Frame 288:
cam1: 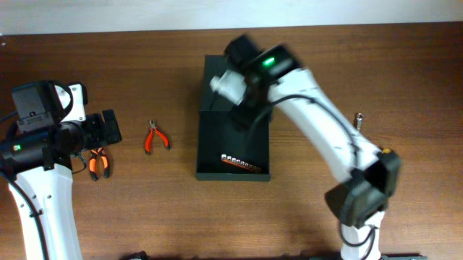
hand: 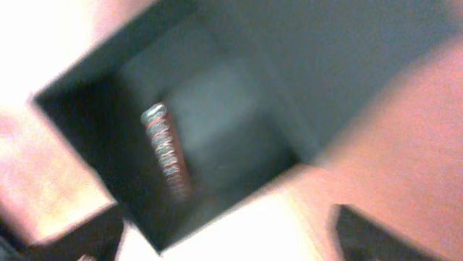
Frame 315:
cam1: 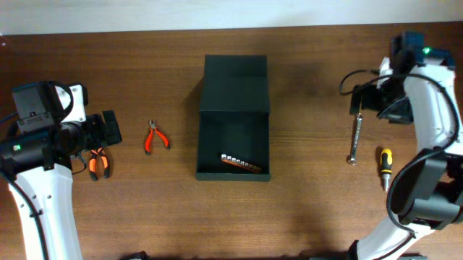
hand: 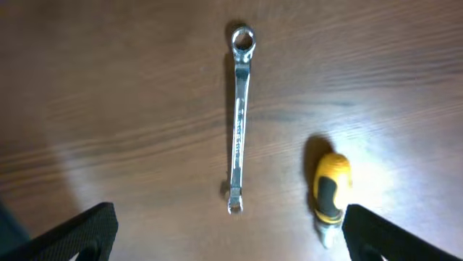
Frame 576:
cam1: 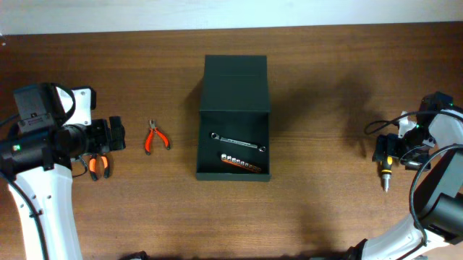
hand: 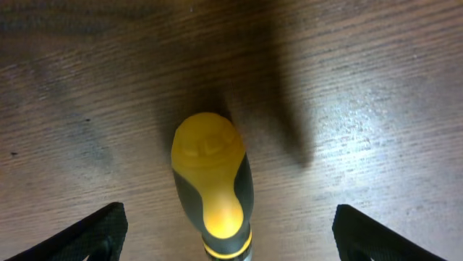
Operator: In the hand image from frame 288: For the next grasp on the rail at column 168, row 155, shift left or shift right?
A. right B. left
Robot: B.
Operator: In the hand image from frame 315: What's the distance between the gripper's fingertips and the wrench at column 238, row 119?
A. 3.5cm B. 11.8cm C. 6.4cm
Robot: B.
